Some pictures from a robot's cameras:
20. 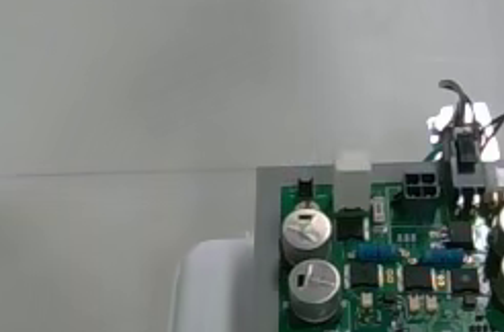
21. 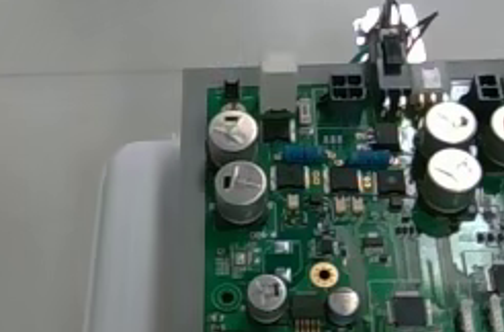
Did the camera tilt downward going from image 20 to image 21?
Yes.
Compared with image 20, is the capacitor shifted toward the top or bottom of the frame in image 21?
Top.
